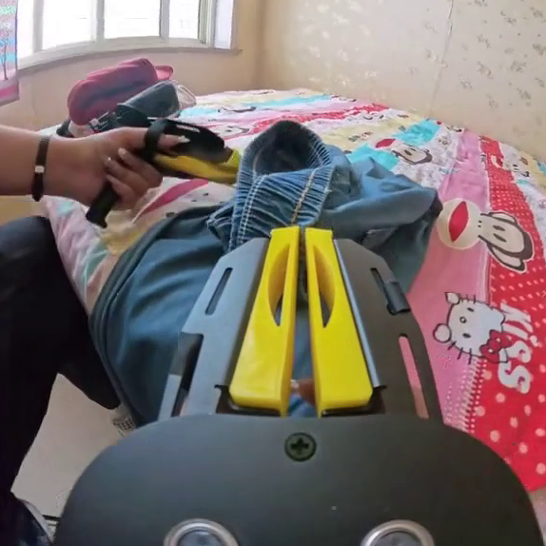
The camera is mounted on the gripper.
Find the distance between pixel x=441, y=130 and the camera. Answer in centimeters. 91.0 cm
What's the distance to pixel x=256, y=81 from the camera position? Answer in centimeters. 157.2 cm
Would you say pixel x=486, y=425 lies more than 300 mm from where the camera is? No
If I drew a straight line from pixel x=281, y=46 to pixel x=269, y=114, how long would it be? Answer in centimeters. 115.8 cm
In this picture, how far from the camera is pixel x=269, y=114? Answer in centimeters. 74.3 cm
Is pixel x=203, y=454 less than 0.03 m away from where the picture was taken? No
